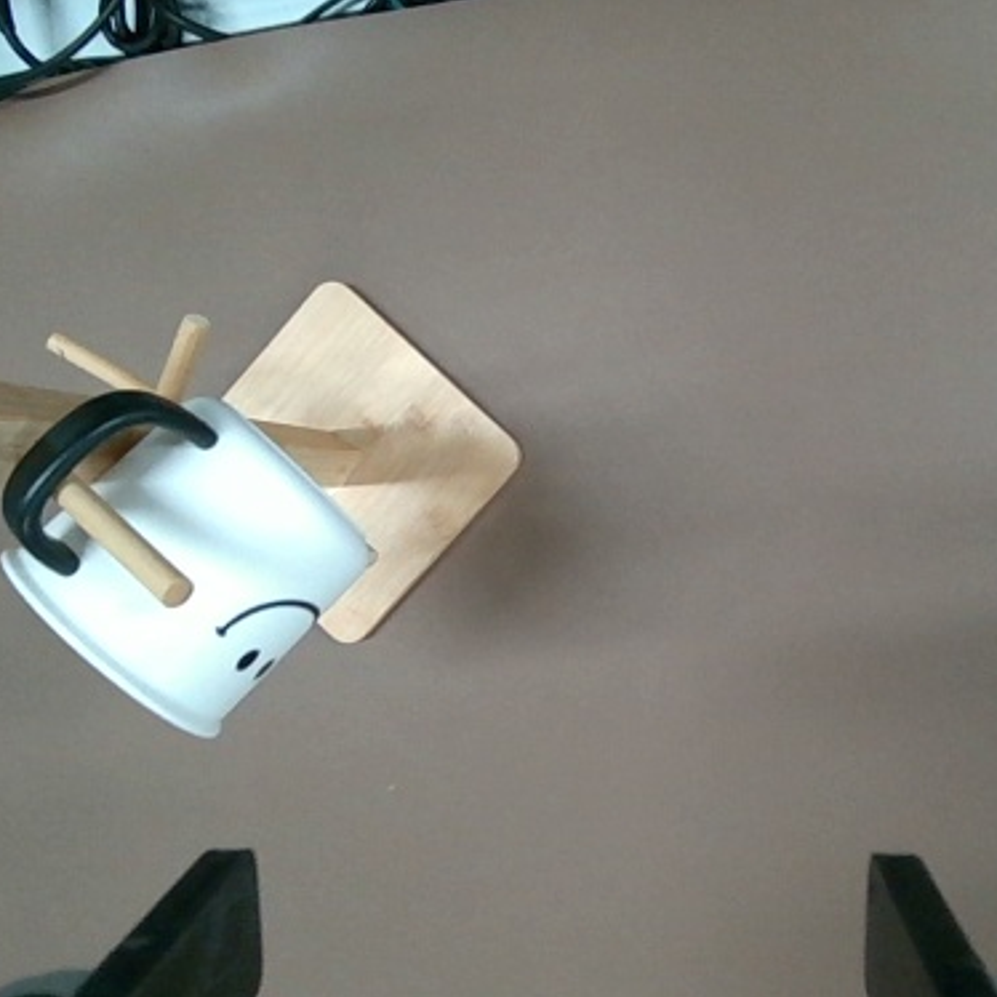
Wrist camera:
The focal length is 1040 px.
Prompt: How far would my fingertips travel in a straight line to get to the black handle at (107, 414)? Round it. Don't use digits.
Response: twenty-two centimetres

